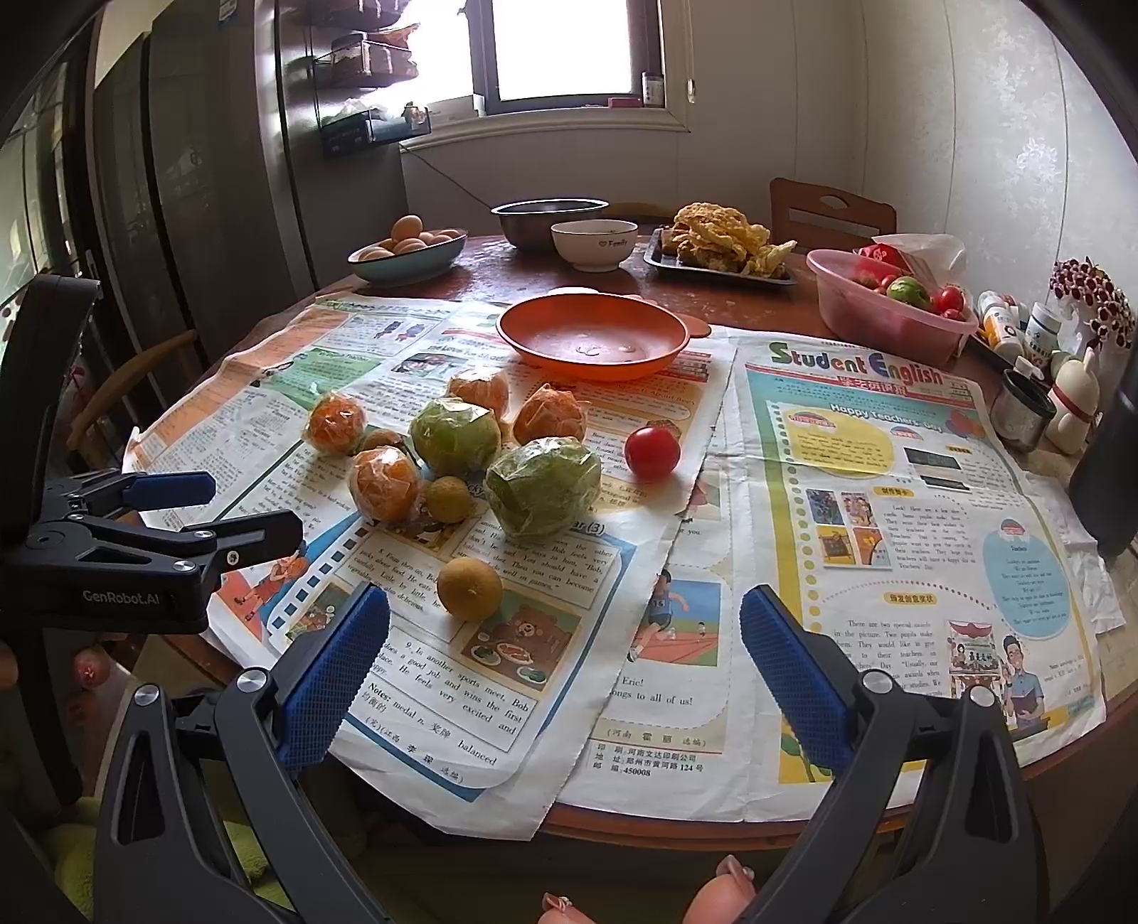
[request] If this photo were flipped vertically, top to bottom, would the small brown round fruit at pixel <468, 585> be on the left or right side of the red tomato at pixel <649, 450>?
[reply] left
[request] Which way, left or right, should you tell someone standing behind the camera and facing the same way to turn so the pink basket at pixel <867, 319> is straight ahead?
[reply] right
[request] Scanning the image from left to right, is the red tomato at pixel <649, 450> passed before the small brown round fruit at pixel <468, 585>?
[reply] no
[request] Which way does the pink basket at pixel <867, 319> travel if it's shoved outward, away from the photo's middle, right or left?
[reply] right
